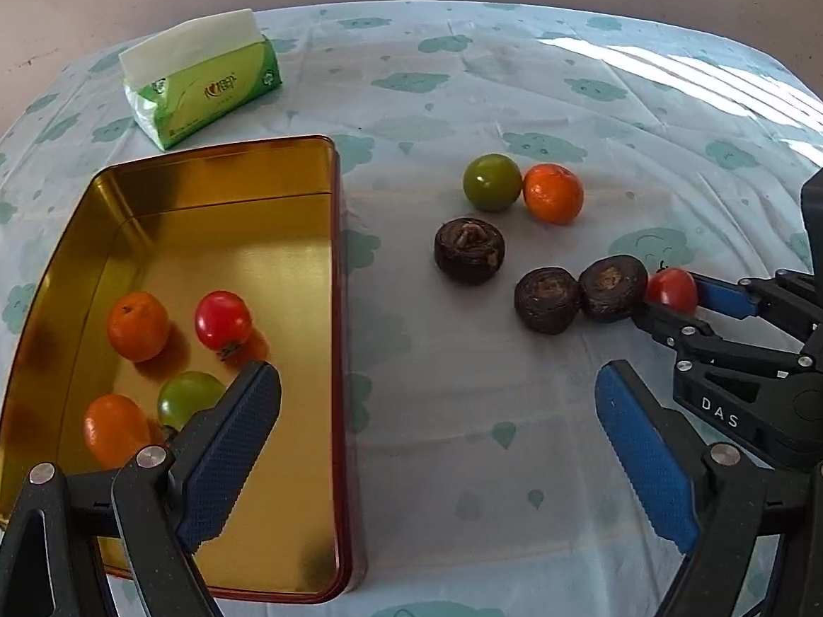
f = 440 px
What's nearer the camera in this picture, the green tissue pack at pixel column 206, row 66 or the red tomato at pixel column 671, row 286?
the red tomato
Tell me the width of the green tomato at pixel column 494, row 181 in the real world.
1.4 inches
Can I get the width of the dark wrinkled fruit at pixel column 548, row 296?
1.3 inches
how far is it the green tomato at pixel column 494, row 181 to the red tomato at pixel column 671, row 286
4.8 inches
